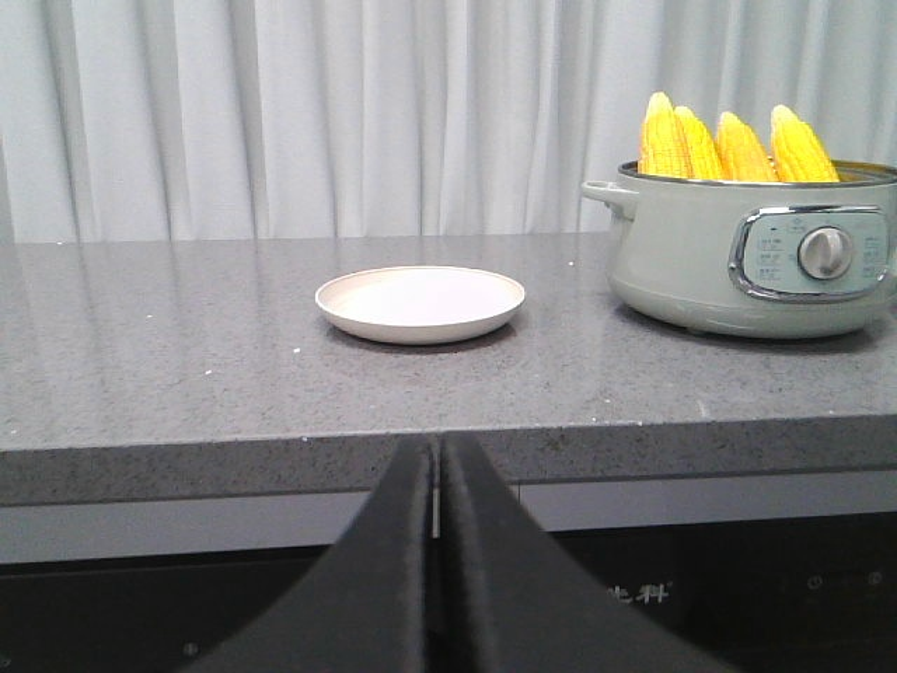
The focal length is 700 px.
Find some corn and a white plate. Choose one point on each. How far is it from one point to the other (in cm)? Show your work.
Corn: pixel (799, 153), depth ≈ 66.3 cm
White plate: pixel (400, 304), depth ≈ 67.7 cm
Difference across the image ≈ 40.3 cm
Depth difference = 67.7 − 66.3 = 1.4 cm
Straight-line distance = √(difference across the image² + depth difference²) = √(40.3² + 1.4²) = 40.3 cm
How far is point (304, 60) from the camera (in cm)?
96.7
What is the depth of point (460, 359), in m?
0.56
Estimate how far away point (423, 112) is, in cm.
101.5
